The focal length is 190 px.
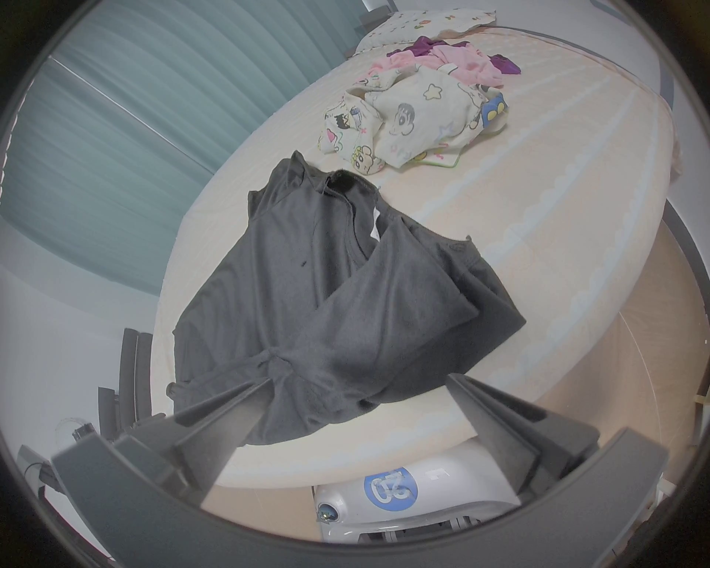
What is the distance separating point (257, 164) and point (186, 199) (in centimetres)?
133.4

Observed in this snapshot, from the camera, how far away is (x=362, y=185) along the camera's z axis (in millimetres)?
208

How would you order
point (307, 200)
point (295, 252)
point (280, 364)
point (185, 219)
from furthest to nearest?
point (185, 219) > point (307, 200) > point (295, 252) > point (280, 364)

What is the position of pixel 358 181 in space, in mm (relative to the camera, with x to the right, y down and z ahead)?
(5, -121, 209)

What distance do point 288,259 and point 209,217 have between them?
55.6cm

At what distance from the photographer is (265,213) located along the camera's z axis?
313 millimetres

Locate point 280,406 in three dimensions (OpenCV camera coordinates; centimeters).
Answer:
(-7.3, 12.1, 16.3)

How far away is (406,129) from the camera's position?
0.16m

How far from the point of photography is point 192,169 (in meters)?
1.04

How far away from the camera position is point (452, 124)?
14.8 centimetres

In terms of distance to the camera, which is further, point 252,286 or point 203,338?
point 203,338

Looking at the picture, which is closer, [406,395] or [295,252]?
[406,395]

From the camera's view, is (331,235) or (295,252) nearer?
(331,235)

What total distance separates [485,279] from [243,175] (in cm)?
69.3

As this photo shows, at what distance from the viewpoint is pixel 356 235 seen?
0.647ft

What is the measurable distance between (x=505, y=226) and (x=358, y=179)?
160 mm

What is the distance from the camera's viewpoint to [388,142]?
184 mm

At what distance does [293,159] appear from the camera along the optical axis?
27.3 cm

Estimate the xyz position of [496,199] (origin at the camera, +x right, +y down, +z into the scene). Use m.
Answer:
(0.133, -0.079, 0.145)

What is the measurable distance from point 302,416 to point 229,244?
0.37m

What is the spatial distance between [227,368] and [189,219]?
1.04 metres

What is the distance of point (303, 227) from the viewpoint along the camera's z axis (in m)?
0.25

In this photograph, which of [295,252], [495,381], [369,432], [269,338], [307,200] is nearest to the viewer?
[495,381]
